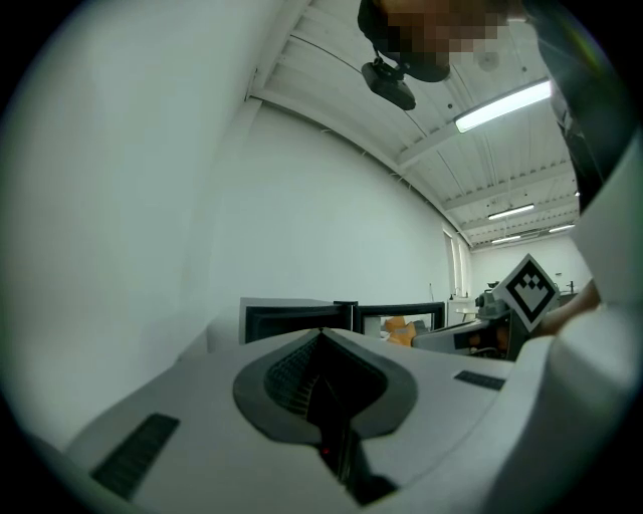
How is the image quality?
The image is slightly soft, with strong fisheye distortion and dark corners.
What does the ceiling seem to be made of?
White corrugated metal panels
Estimate how far from the lens the point at pixel <292, 316> is. A rough figure will do.
442 mm
More than 690 mm between the camera and the point at <433, 153>?
yes
Depth of the point at <451, 223> from the viewer? A rough figure will do.
3379 mm
I need to know: is the point at <430, 244> nearer the camera than the point at <246, 153> is?
no
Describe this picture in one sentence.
A fisheye view shows a pale surface with dark panels and a black object in the middle, in a white-walled room where a person with a blurred-out face leans in from above near a black-and-white square marker.
